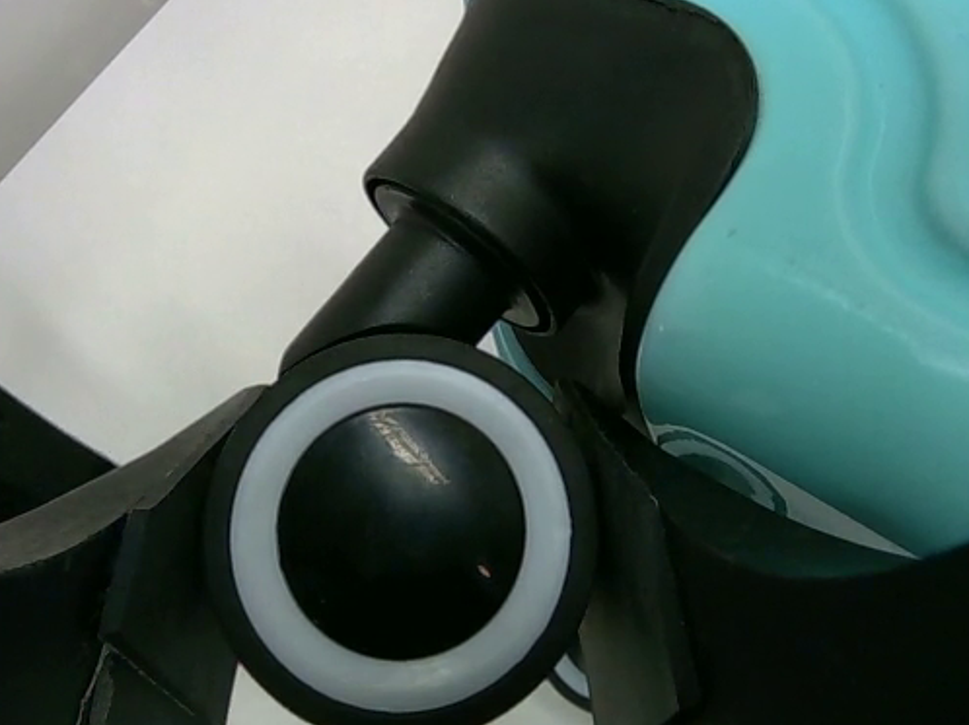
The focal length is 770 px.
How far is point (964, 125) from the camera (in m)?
0.09
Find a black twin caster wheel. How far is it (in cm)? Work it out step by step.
Position in the image: (401, 527)
Opposite edges: (207, 538), (592, 538)
Size in the image = 592 − 207 = 385 px
Real size ≈ 4.9 cm
Distance from the camera = focal length × real size / size in the image = 770 × 4.9 / 385 = 9.8 cm
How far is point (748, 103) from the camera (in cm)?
9.7
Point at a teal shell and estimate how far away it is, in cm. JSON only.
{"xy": [855, 325], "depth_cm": 8.4}
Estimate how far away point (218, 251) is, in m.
0.48
